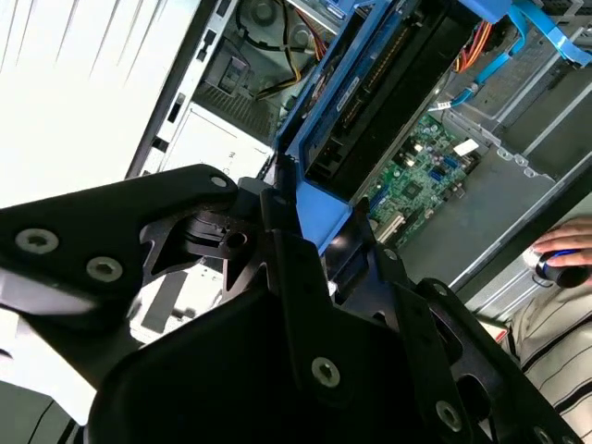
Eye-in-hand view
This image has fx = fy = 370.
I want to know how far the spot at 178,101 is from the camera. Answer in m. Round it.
~0.29 meters.
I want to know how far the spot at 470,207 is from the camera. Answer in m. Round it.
~0.45 meters.
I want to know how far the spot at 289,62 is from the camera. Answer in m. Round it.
~0.42 meters.
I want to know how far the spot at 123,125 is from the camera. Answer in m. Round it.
~0.30 meters.
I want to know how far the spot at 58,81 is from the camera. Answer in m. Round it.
~0.28 meters.
